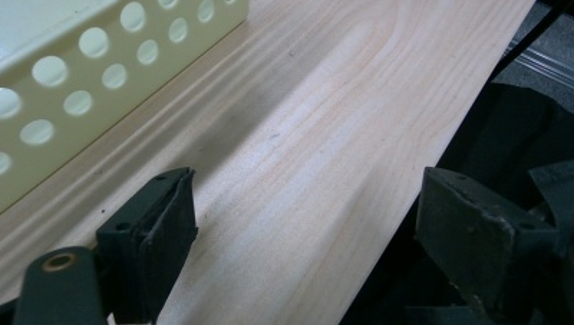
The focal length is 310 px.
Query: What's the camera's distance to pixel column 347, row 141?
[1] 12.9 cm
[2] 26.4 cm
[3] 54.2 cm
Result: 1
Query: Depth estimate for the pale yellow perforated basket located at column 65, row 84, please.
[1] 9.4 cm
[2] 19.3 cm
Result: 1
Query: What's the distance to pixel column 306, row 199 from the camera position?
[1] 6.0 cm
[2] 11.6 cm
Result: 2
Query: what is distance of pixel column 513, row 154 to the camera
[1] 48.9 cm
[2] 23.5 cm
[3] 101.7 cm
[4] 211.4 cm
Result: 2
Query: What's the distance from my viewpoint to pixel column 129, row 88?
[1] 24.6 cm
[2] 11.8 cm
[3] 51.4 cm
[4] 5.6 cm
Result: 2
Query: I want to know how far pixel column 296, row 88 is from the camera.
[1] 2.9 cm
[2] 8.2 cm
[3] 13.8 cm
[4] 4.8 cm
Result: 3
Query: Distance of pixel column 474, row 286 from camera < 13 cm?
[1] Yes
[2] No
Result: 1
